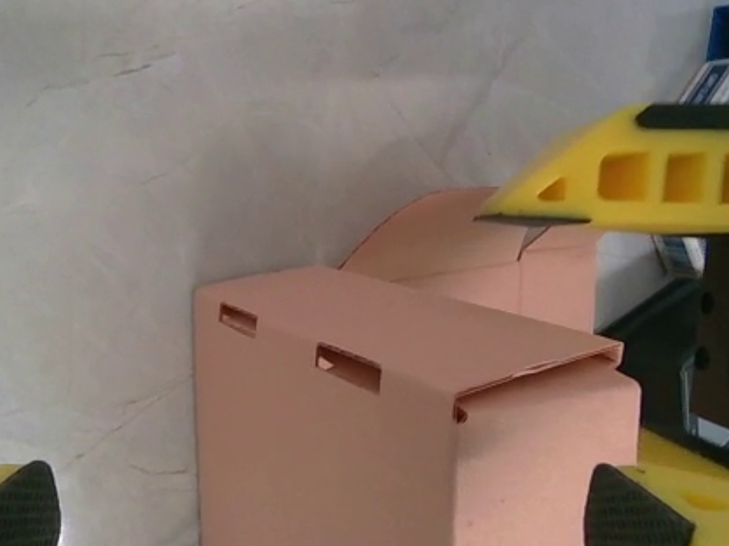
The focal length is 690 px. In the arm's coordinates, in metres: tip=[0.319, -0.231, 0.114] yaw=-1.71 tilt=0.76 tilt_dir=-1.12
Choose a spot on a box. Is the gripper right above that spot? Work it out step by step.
Box: pixel (360, 503)
Going straight down, the gripper lands at: (74, 368)
Error right in the image ≈ 0.025 m
Error up in the image ≈ -0.014 m
Image right, in the arm's axes = (cos(yaw), sin(yaw)) = (cos(-1.71), sin(-1.71)) = (-0.139, -0.990)
Image up, in the arm's axes = (-sin(yaw), cos(yaw)) = (0.990, -0.139)
Move = error right * image right + error up * image up = 0.025 * (-0.139, -0.990) + (-0.014) * (0.990, -0.139) = (-0.017, -0.023) m
New position = tip + move = (0.319, -0.231) + (-0.017, -0.023) = (0.302, -0.254) m
Length of the move = sqrt((-0.017)^2 + (-0.023)^2) = 0.029 m
Lined up (within 0.02 m)? 0.029 >= 0.02, so no
